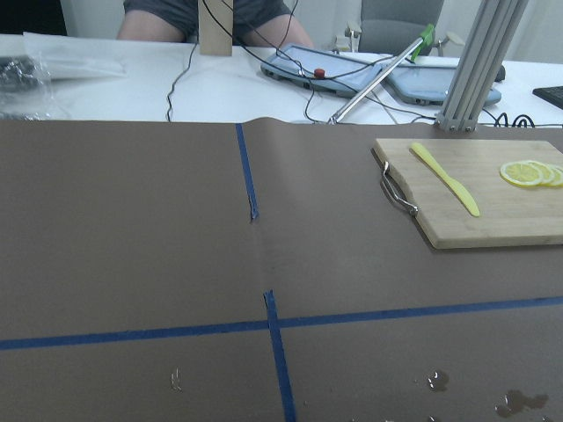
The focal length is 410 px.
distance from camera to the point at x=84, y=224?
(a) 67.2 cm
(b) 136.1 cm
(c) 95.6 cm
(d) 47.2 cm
(d) 47.2 cm
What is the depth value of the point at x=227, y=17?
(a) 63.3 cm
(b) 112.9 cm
(b) 112.9 cm
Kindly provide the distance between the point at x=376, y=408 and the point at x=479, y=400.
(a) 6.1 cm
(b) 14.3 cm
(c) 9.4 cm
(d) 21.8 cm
(c) 9.4 cm
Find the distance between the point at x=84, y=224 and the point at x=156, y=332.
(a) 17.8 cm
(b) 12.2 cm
(a) 17.8 cm
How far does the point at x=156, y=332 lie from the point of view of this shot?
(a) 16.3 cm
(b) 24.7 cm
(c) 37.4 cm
(c) 37.4 cm
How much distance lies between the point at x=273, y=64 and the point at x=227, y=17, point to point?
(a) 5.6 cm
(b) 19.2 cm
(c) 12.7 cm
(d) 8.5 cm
(b) 19.2 cm
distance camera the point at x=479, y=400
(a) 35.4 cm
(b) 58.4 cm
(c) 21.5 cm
(a) 35.4 cm
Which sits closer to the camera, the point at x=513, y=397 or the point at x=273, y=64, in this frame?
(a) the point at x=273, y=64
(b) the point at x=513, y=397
(b) the point at x=513, y=397
